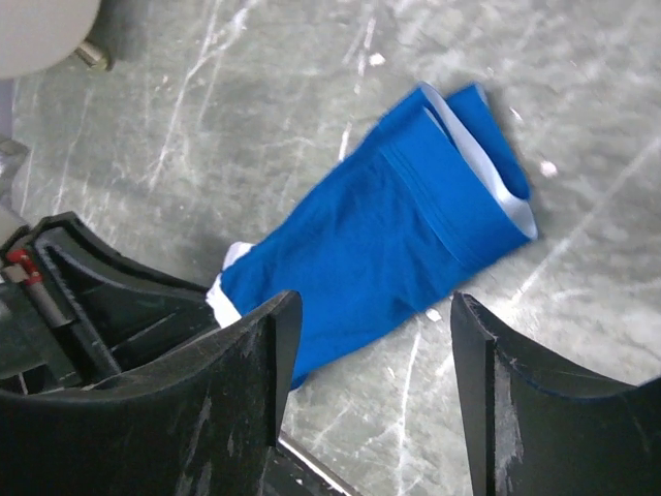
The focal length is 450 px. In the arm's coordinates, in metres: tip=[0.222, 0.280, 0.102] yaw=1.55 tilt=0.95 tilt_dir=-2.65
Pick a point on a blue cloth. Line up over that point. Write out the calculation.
Blue cloth: at (399, 226)
Going straight down, the gripper lands at: (470, 275)
Offset right in the image ≈ -0.032 m
Offset up in the image ≈ 0.022 m
Image right, in the arm's axes = (cos(yaw), sin(yaw)) = (cos(1.55), sin(1.55)) = (0.021, 1.000)
Image up, in the arm's axes = (-sin(yaw), cos(yaw)) = (-1.000, 0.021)
Move = offset right * image right + offset up * image up = -0.032 * (0.021, 1.000) + 0.022 * (-1.000, 0.021) = (-0.023, -0.032) m
Target = tip + move = (0.222, 0.280) + (-0.023, -0.032) = (0.199, 0.248) m
Distance to move = sqrt((-0.023)^2 + (-0.032)^2) = 0.039 m
Lined up to begin with (within 0.02 m)? 0.039 >= 0.02, so no
